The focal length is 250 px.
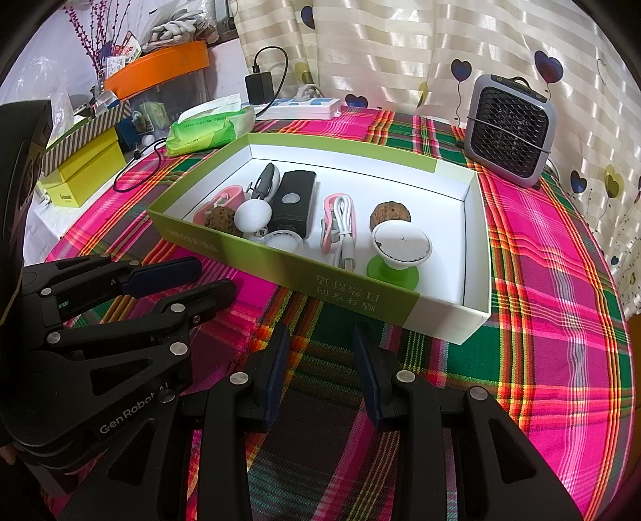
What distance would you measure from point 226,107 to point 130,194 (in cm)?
19.2

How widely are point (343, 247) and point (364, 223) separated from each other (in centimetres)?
4.3

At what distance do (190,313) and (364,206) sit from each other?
0.15m

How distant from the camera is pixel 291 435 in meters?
0.10

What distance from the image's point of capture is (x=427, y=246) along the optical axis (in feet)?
0.40

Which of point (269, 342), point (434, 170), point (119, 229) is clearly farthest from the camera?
point (119, 229)

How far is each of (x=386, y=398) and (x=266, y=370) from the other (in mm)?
42

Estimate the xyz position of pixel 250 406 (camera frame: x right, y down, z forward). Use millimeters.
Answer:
(-22, 44, 67)

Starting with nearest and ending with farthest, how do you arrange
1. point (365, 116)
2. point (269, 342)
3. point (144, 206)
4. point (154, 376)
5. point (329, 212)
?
point (154, 376), point (269, 342), point (329, 212), point (144, 206), point (365, 116)

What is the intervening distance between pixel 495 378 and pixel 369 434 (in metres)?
0.08

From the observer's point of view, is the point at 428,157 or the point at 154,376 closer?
the point at 154,376

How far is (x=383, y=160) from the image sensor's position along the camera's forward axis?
0.670 ft

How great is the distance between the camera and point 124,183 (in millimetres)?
291

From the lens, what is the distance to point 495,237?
0.564 ft

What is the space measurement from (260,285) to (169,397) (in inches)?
3.85

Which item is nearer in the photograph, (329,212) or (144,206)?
(329,212)

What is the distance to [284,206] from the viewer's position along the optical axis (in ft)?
0.55

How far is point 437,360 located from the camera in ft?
0.38

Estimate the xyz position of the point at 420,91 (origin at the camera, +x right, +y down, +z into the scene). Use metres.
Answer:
(0.191, -0.334, 0.347)

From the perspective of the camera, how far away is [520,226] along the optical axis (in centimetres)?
17.9

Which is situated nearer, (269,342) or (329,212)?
(269,342)

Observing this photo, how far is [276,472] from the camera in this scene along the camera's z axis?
0.276 feet

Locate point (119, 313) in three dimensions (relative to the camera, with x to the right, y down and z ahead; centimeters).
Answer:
(-15.5, 3.5, 14.1)
